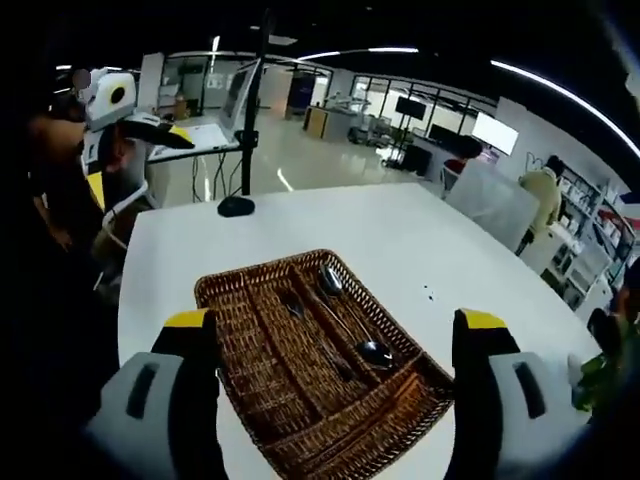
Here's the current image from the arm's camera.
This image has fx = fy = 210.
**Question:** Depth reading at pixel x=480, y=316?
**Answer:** 3.0 inches.

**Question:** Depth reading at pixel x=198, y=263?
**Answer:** 13.9 inches.

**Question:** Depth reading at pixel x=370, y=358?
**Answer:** 10.2 inches.

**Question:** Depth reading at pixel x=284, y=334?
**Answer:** 11.0 inches.

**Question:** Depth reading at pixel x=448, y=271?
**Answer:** 19.7 inches.

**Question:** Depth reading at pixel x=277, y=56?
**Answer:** 186.2 inches.

